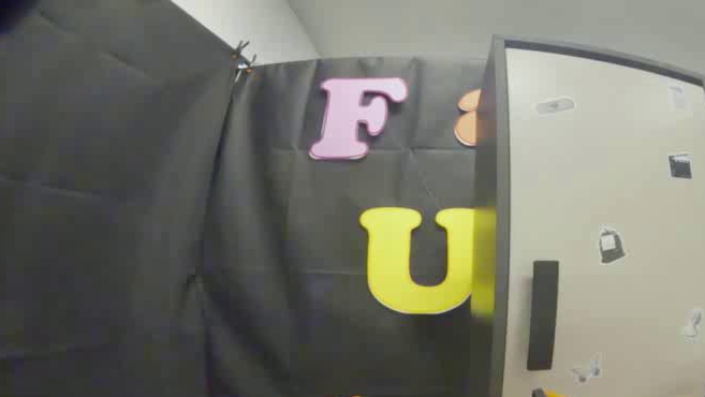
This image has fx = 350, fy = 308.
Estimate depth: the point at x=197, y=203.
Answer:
983 millimeters.
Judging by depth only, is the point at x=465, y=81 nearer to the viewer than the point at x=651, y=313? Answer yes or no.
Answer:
No.
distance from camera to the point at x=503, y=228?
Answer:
377 millimeters.
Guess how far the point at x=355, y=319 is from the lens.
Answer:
862 millimeters.
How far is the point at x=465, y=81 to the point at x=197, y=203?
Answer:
963 millimeters.
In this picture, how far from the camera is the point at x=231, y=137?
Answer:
1086 millimeters.
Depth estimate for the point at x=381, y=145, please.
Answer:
1029 millimeters.
